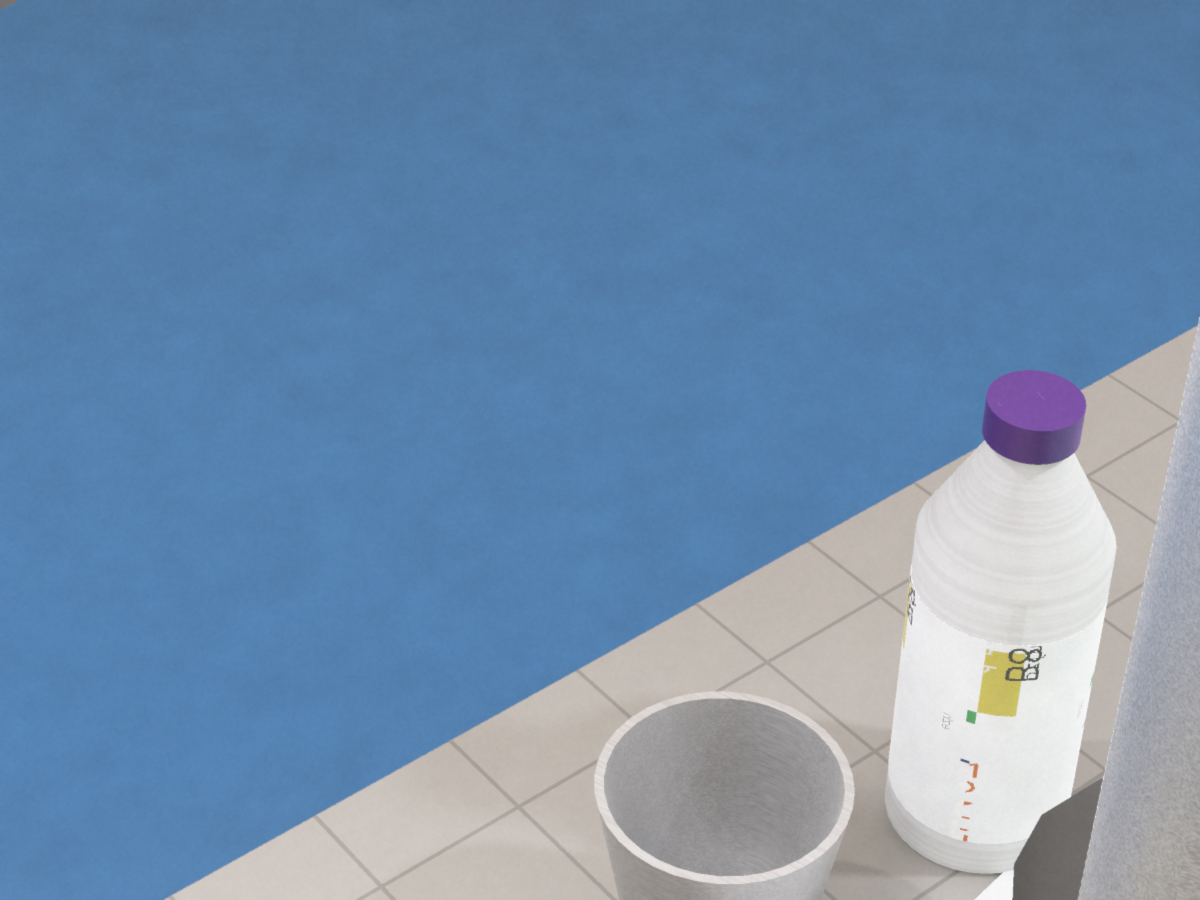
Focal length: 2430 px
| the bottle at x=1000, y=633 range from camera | 0.75 m |
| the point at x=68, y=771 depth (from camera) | 1.70 m |
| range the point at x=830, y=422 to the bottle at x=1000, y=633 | 1.26 m |
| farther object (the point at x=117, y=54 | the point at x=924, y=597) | the point at x=117, y=54 |
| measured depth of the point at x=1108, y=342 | 2.10 m |
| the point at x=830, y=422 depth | 2.01 m |
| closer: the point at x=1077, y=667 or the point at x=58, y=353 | the point at x=1077, y=667 |
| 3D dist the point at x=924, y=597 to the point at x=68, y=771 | 1.06 m |
